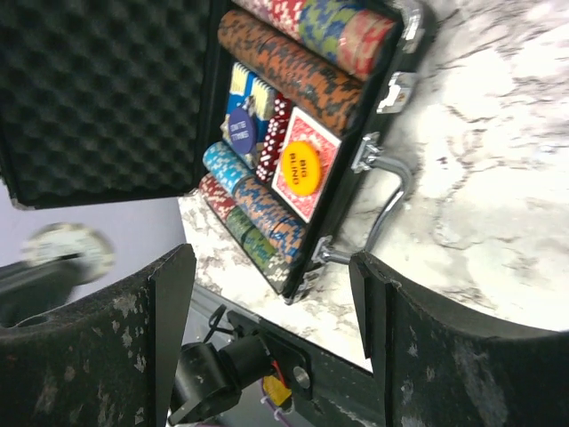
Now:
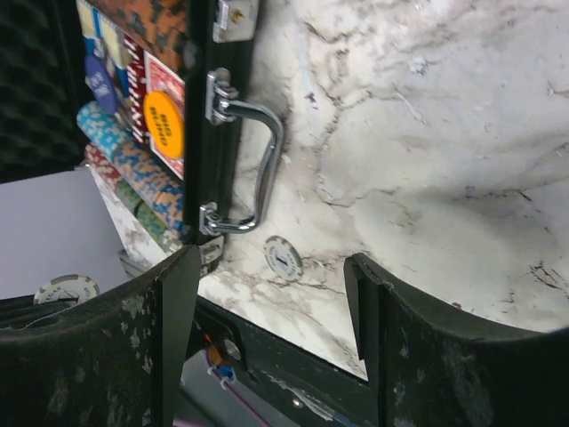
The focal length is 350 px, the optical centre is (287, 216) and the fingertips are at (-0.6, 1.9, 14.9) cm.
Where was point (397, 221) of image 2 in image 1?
[511, 265]
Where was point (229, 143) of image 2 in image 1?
[357, 188]
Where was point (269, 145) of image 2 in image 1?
[396, 193]
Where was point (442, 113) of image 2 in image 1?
[566, 183]
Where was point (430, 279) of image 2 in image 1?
[538, 317]
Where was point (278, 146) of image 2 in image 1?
[404, 195]
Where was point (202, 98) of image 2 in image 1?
[352, 152]
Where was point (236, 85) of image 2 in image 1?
[380, 145]
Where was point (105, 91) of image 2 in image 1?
[244, 135]
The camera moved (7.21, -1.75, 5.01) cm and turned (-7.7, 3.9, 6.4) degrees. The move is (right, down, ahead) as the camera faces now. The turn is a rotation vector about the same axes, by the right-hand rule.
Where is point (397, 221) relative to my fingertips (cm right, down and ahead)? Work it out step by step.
In image 1: (511, 265)
Lens distortion: small
Without the rotation = (511, 265) rotated by (7.7, -3.9, -6.4) degrees = (479, 194)
Parallax in x = 479 - 397 = 82 px
Pixels from centre = 479 - 287 = 192 px
Depth = (focal length · move right - pixels from centre · move ahead) / parallax = (350 · 7.21 - 192 · 5.01) / 82 = (2523.5 - 961.92) / 82 = 1561.58 / 82 = 19.0 cm
Right of the camera = (x - centre x) · depth / focal length = (397 - 287) · 19.0 / 350 = 6.0 cm
Down from the camera = (y - centre y) · depth / focal length = (221 - 216) · 19.0 / 350 = 0.3 cm
From the fingertips = (right, down, depth) - fingertips = (6.0, 0.3, 19.0) - (-0.6, 1.9, 14.9) = (6.6, -1.6, 4.1) cm
Would closing now pinch that exact spot? no
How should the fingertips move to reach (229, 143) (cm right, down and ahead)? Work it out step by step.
In image 1: (357, 188)
Lens distortion: small
Without the rotation = (357, 188) rotated by (7.7, -3.9, -6.4) degrees = (328, 134)
Parallax in x = 328 - 229 = 99 px
Pixels from centre = 328 - 287 = 41 px
Depth = (focal length · move right - pixels from centre · move ahead) / parallax = (350 · 7.21 - 41 · 5.01) / 99 = (2523.5 - 205.41) / 99 = 2318.09 / 99 = 23.4 cm
Right of the camera = (x - centre x) · depth / focal length = (229 - 287) · 23.4 / 350 = -3.9 cm
Down from the camera = (y - centre y) · depth / focal length = (143 - 216) · 23.4 / 350 = -4.9 cm
From the fingertips = (right, down, depth) - fingertips = (-3.9, -4.9, 23.4) - (-0.6, 1.9, 14.9) = (-3.3, -6.8, 8.5) cm
Would closing now pinch that exact spot? no
